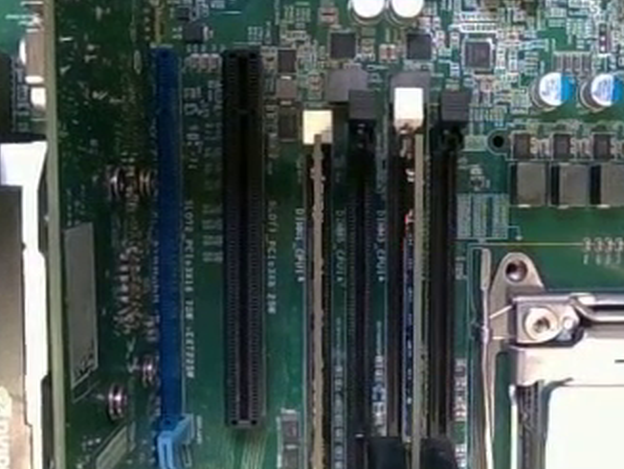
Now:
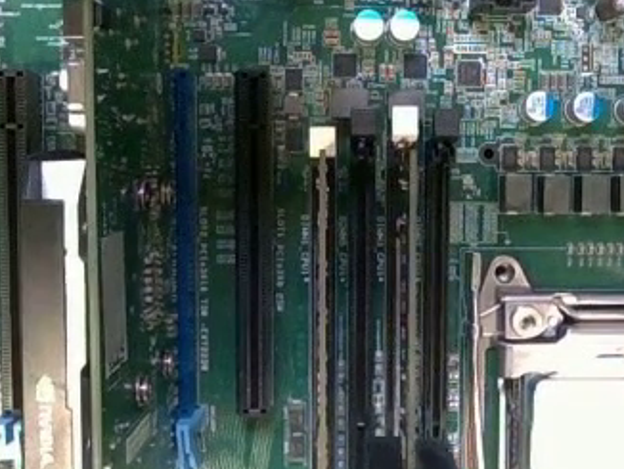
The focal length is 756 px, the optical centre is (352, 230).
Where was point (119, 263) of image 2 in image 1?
[88, 258]
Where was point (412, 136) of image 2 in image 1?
[416, 121]
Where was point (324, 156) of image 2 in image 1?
[319, 142]
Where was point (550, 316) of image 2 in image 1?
[565, 318]
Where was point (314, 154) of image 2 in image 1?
[309, 140]
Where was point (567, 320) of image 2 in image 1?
[584, 322]
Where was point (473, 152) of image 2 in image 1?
[482, 139]
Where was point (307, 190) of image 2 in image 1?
[301, 181]
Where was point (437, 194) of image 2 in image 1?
[443, 185]
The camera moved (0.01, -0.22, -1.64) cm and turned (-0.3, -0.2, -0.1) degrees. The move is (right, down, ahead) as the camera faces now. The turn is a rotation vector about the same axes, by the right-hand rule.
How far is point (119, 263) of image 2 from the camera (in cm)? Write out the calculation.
Match in image 1: (88, 258)
Lens distortion: small
With the camera's turn undone = (88, 258) rotated by (0.3, 0.2, 0.1) degrees = (91, 254)
Parallax in x = 91 - 119 = -28 px
Pixels from centre = 91 - 352 = -261 px
Depth = (focal length * move right - pixels from centre * move ahead) / parallax = (756 * 0.01 - (-261) * (-1.64)) / (-28) = (7.56 - 428.04) / (-28) = -420.48 / (-28) = 15.0 cm
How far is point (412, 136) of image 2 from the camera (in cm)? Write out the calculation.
Match in image 1: (416, 121)
Lens distortion: small
With the camera's turn undone = (416, 121) rotated by (0.3, 0.2, 0.1) degrees = (419, 117)
Parallax in y = 117 - 136 = -19 px
Pixels from centre = 117 - 230 = -113 px
Depth = (focal length * move down - pixels from centre * move ahead) / parallax = (756 * (-0.22) - (-113) * (-1.64)) / (-19) = (-166.32 - 185.32) / (-19) = -351.64 / (-19) = 18.5 cm
